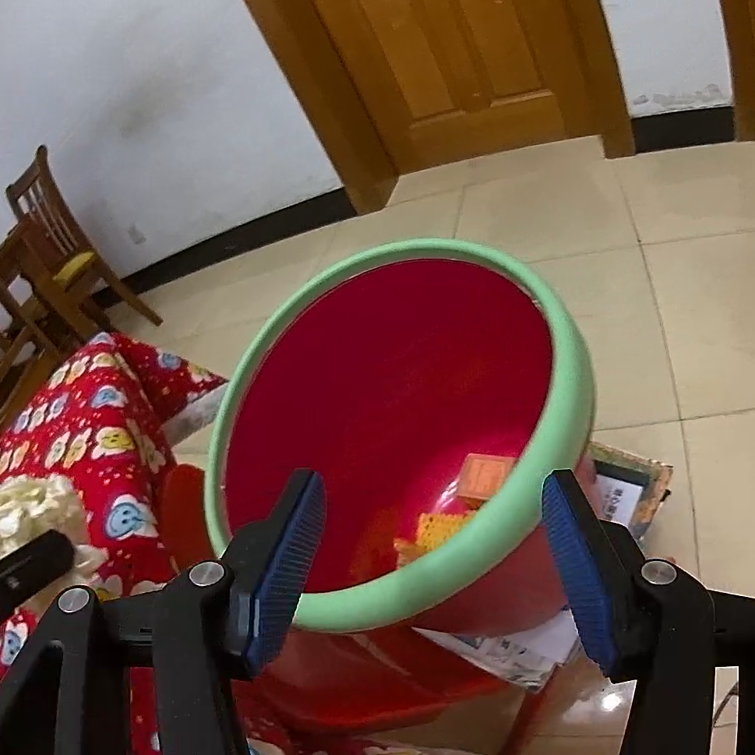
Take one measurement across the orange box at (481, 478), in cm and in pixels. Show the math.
Real size ≈ 5.0 cm
Edges: (469, 503), (493, 455)
Size in pixels = √((493 − 469)² + (503 − 455)²) = 54 px
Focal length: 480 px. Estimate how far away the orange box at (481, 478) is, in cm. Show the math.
Depth = focal length × real size / size in pixels = 480 × 5.0 / 54 = 44.4 cm
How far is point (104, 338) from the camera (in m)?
0.449
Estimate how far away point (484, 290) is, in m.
0.311
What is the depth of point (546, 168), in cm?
146.1
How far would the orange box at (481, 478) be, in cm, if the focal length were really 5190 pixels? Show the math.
Depth = focal length × real size / size in pixels = 5190 × 5.0 / 54 = 480.6 cm
